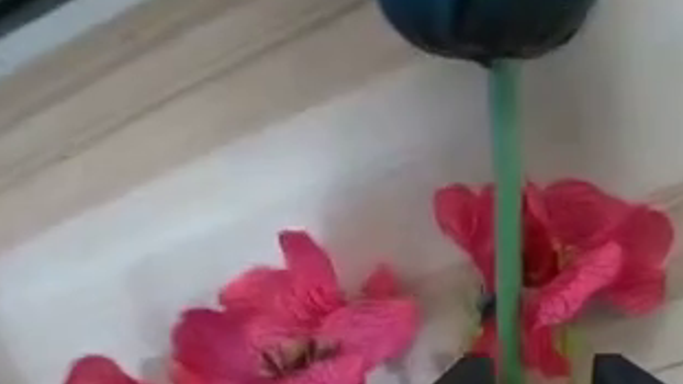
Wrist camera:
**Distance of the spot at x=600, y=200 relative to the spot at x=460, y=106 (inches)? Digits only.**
1.3

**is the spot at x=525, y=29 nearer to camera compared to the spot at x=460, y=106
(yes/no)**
Yes.

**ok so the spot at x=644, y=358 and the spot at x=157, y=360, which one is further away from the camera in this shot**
spot at x=157, y=360

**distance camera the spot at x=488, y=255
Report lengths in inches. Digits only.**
4.6

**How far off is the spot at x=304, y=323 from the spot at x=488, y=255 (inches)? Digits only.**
1.4

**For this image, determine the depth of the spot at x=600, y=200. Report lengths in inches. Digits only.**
4.4

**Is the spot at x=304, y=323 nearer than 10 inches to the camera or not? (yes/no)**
Yes.

